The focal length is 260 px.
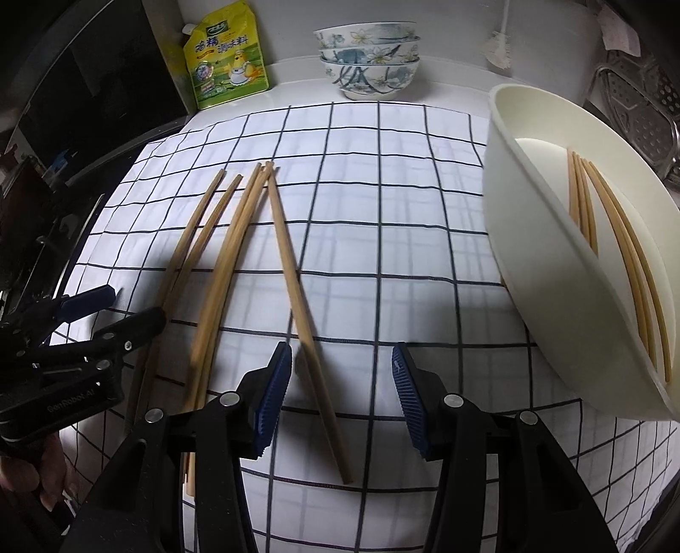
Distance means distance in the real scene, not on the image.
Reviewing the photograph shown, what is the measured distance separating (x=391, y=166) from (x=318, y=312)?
0.132 metres

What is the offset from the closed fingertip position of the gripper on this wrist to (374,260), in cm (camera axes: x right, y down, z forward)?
(1.9, -5.4, 2.5)

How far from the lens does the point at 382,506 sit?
95mm

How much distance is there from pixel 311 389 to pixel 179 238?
0.157 metres

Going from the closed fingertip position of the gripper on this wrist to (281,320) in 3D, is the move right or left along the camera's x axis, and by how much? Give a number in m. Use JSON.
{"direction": "left", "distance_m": 0.034}

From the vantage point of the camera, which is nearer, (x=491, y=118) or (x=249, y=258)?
(x=491, y=118)

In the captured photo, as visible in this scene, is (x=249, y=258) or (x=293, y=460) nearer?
(x=293, y=460)

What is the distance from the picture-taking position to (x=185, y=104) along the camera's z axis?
0.271 m

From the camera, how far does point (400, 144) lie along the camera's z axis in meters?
0.202

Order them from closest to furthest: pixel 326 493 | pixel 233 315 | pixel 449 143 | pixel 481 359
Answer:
pixel 326 493 → pixel 481 359 → pixel 233 315 → pixel 449 143

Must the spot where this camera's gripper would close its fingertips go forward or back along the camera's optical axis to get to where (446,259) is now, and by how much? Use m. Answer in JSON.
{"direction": "forward", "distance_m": 0.022}

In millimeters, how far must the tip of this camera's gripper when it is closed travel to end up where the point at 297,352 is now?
25

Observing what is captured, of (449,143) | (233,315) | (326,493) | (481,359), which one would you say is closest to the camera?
(326,493)

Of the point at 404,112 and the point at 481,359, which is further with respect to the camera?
the point at 404,112

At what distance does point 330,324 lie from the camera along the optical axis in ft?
0.458

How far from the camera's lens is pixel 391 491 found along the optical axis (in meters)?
0.099

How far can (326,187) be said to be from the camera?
0.184 m

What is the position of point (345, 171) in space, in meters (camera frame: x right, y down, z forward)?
(0.003, -0.093, 0.191)

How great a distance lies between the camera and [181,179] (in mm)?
211

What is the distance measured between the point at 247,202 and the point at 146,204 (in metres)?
0.135

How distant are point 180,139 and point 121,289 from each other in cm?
20.4

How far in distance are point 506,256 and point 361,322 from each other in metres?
0.088

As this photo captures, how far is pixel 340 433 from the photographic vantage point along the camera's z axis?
11.5 centimetres

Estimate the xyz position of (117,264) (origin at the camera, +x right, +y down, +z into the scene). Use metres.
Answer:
(-0.206, -0.023, 0.174)

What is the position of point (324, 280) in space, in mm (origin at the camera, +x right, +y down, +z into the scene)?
(-10, -5, 151)

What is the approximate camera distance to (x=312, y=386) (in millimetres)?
126

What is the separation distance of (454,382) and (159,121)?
1.687ft
